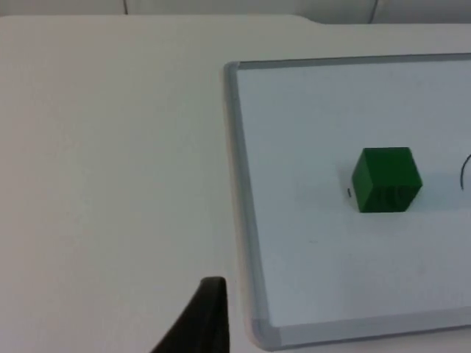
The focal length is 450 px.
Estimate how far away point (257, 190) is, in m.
0.490
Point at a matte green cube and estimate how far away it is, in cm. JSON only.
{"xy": [386, 180], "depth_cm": 43.7}
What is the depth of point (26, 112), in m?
0.550
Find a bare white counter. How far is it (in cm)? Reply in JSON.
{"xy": [111, 169], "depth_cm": 50.0}
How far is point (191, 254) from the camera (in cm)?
43.9
